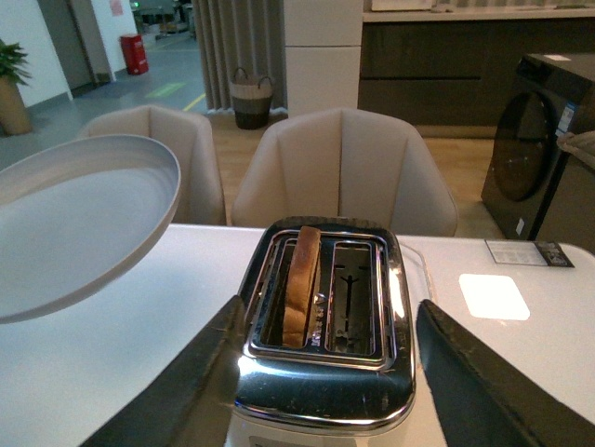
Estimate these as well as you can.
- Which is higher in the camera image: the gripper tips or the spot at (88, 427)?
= The gripper tips.
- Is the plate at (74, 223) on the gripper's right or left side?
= left
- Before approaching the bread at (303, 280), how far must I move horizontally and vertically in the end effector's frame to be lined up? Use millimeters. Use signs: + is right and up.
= -4, -122
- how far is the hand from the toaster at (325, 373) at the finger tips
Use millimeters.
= 187
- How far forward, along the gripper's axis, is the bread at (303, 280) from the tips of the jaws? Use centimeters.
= 16.9
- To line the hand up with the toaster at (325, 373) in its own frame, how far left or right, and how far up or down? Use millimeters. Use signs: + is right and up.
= 12, -155
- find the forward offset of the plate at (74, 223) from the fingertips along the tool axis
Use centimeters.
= 20.7
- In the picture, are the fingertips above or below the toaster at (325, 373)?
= Above.
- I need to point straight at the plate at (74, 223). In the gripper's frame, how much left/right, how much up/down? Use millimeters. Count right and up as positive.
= -206, -90
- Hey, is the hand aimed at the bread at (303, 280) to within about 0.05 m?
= Nope.
